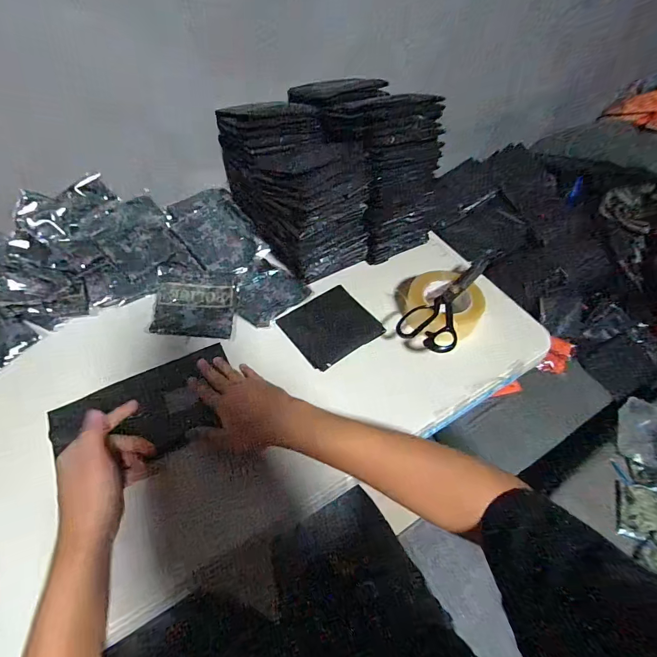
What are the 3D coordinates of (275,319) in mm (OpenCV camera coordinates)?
(-91, -15, 613)

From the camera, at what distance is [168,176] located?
0.658m

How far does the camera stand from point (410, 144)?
56.3 centimetres

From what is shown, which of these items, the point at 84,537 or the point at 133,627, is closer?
the point at 84,537

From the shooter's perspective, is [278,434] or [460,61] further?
[460,61]

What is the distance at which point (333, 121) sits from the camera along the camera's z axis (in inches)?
21.35

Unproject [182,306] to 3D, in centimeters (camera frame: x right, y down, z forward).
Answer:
(-24.6, -3.7, 60.8)

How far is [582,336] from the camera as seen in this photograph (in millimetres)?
1103

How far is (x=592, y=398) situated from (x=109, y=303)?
3.715 feet

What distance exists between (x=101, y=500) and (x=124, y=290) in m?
0.354

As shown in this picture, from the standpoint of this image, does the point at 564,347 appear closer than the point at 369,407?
No

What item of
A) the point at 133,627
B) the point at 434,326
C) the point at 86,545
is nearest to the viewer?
the point at 86,545

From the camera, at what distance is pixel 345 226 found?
1.988ft

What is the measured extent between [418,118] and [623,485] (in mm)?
1005

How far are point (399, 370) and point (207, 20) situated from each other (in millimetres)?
623

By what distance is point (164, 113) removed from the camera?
60.5 cm

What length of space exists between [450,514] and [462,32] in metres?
0.775

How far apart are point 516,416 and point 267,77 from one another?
97.2cm

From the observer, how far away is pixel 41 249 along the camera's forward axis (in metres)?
0.575

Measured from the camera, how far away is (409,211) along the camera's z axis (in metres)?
0.653

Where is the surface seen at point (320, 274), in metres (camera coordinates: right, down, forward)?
(-0.014, -0.098, 0.657)

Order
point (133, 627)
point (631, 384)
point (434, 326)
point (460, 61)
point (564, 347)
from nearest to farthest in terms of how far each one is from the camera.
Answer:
point (133, 627) < point (434, 326) < point (460, 61) < point (564, 347) < point (631, 384)

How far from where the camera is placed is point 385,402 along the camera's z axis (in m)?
0.582
